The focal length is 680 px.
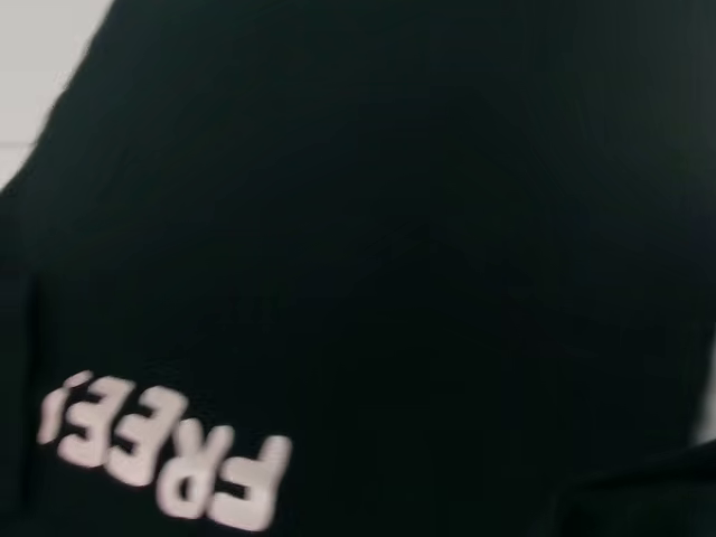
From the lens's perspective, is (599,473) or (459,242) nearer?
(599,473)

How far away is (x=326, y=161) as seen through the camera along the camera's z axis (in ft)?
1.387

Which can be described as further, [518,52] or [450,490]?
[518,52]

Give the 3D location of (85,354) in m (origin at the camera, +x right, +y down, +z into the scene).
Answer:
(-0.175, 0.053, 0.427)

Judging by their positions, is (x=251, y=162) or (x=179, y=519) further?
(x=251, y=162)

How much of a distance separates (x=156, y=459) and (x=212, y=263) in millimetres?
121

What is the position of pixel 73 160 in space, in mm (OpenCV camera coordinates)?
(-231, -87, 541)

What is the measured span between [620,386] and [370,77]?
0.843ft

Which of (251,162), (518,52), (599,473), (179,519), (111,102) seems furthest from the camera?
(111,102)

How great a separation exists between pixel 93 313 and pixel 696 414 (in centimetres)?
35.4

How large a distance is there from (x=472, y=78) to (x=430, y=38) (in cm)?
5.3

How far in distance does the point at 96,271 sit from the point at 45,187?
12.2 cm

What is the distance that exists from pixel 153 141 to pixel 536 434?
1.183 feet

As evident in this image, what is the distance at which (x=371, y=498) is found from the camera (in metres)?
0.303

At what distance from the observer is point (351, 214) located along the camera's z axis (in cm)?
39.2

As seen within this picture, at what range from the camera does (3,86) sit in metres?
0.661

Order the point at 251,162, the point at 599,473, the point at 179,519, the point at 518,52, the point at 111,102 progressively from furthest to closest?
the point at 111,102 > the point at 251,162 > the point at 518,52 > the point at 179,519 > the point at 599,473

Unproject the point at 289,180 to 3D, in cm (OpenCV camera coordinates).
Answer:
(-4.8, -5.7, 42.8)

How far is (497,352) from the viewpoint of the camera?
0.312 meters

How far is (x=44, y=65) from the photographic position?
0.647 meters

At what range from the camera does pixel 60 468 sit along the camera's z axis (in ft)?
1.281

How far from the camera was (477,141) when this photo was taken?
37.9cm

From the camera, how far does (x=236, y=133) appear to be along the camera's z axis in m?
0.474
